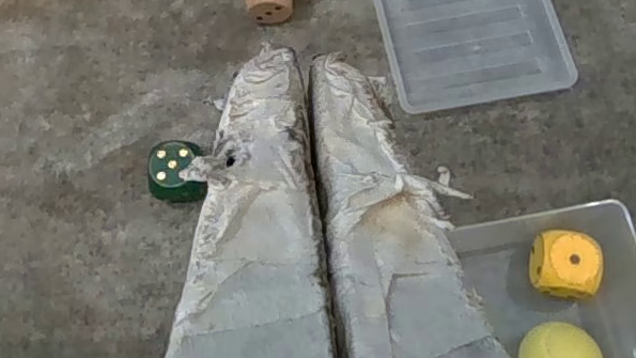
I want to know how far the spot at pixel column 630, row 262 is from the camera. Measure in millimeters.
It's about 626 mm away.
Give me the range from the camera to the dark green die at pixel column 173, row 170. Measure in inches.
The dark green die at pixel column 173, row 170 sits about 25.7 in away.
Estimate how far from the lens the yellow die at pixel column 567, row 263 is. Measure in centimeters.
63.4 cm from the camera.
